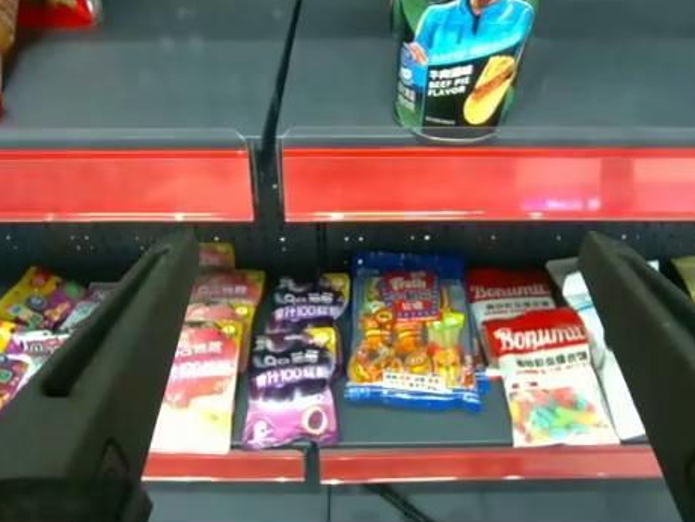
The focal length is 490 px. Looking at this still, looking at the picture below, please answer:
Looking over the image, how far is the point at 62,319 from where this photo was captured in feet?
2.28

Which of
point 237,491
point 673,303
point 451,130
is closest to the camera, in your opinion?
point 673,303

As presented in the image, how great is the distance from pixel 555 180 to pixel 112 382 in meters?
0.25

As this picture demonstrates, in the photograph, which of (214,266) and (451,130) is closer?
(451,130)

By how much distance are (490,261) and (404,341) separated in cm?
21.6

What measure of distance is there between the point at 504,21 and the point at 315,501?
86.5 cm

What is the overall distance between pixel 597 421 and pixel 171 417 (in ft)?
1.66

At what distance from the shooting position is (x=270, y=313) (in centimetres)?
69.1

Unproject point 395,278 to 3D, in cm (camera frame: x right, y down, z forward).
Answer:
(6.8, 2.5, 69.0)

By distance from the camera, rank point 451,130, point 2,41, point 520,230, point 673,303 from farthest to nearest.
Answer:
point 520,230, point 2,41, point 451,130, point 673,303

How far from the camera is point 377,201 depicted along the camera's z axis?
279mm

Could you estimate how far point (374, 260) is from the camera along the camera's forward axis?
71.4 centimetres

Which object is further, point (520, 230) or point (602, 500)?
point (602, 500)

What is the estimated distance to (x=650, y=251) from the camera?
751mm

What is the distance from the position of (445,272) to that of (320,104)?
0.45 metres

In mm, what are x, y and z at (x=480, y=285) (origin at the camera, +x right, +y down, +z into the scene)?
(193, 37, 718)

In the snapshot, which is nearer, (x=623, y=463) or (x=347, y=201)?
(x=347, y=201)

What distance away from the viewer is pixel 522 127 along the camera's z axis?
0.909 ft

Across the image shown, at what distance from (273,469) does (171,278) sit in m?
0.53

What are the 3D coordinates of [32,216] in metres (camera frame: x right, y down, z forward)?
(-0.181, -0.025, 0.287)

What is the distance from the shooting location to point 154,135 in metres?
0.28

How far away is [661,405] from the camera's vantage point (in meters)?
0.09

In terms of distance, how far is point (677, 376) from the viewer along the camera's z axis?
85 millimetres
